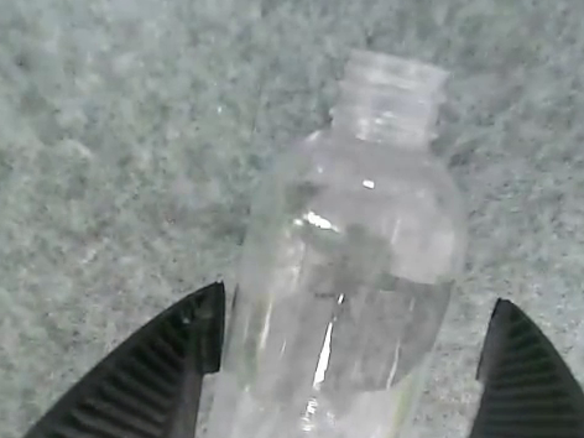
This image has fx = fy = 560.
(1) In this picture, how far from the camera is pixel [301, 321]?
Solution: The depth is 12.7 centimeters.
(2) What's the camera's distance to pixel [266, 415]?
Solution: About 13.4 centimeters from the camera.
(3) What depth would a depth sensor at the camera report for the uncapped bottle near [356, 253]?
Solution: It's about 12.3 centimeters away.
